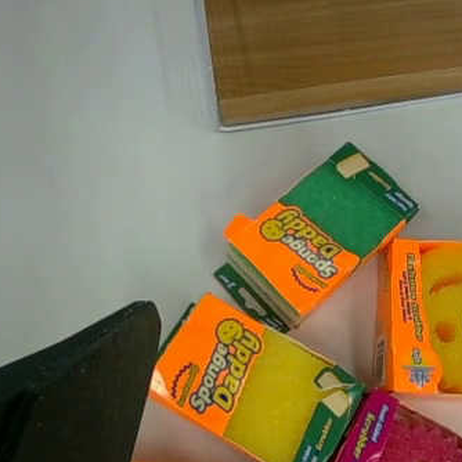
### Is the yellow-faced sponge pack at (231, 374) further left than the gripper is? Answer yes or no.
Yes.

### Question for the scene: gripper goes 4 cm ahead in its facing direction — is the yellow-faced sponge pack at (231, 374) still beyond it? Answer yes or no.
Yes.

